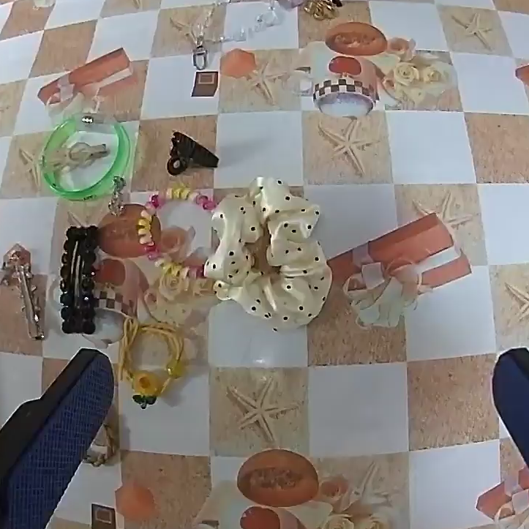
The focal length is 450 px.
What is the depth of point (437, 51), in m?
0.37
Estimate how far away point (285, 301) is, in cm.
28.5
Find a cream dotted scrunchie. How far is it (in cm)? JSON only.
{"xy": [286, 293], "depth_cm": 28.7}
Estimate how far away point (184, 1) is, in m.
0.39
